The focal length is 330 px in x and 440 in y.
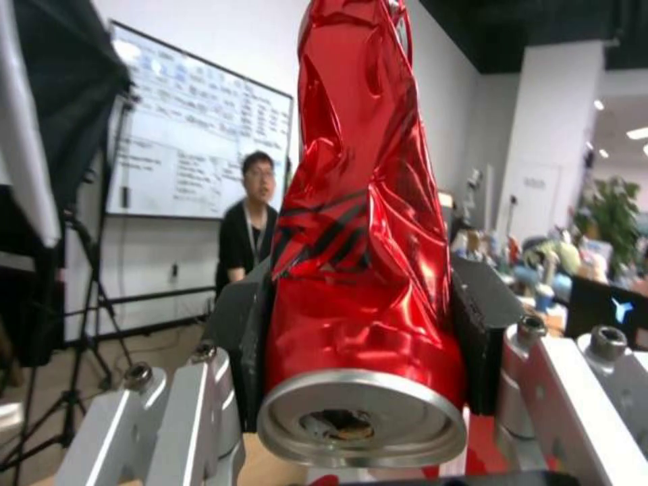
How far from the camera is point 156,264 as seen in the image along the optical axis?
2454 millimetres

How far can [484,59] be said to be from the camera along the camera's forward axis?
5.18 meters

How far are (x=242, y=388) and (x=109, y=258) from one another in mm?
2578

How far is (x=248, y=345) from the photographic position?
85 mm

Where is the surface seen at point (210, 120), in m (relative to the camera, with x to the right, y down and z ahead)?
(-0.847, -0.710, 2.510)

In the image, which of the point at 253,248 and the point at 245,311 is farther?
the point at 253,248

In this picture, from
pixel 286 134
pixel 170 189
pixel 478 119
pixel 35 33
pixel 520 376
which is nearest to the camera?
pixel 520 376

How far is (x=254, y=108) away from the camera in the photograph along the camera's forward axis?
2.76 meters

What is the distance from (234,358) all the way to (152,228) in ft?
8.56

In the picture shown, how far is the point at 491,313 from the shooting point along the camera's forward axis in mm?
84

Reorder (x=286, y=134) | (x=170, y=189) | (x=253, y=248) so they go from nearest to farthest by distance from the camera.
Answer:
1. (x=253, y=248)
2. (x=170, y=189)
3. (x=286, y=134)

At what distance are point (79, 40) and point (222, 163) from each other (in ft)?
5.59

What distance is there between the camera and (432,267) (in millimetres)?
92

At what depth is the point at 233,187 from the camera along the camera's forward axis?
2.74 metres

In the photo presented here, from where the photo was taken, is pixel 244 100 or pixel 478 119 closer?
pixel 244 100

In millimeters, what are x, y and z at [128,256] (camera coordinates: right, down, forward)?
(-1363, 63, 2309)

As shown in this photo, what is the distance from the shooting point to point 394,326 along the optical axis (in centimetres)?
8.0

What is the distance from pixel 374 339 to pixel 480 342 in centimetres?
2.7

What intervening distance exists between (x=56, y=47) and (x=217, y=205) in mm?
1791

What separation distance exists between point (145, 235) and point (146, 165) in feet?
1.29

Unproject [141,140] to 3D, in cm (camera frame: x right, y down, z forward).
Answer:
(-120.5, -52.2, 218.6)

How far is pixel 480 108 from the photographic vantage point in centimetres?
537.2

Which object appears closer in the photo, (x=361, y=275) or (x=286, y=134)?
(x=361, y=275)
